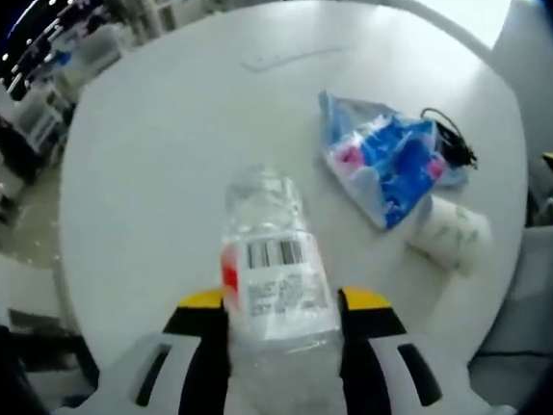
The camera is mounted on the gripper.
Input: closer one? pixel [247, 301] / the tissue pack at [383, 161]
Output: pixel [247, 301]
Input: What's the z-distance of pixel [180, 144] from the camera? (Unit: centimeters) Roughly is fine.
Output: 24
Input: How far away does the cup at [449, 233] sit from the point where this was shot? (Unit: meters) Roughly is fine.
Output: 0.13
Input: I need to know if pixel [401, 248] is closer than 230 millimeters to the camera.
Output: yes
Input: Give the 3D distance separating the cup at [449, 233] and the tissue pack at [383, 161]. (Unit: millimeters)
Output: 91
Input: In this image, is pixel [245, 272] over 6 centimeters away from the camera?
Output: yes
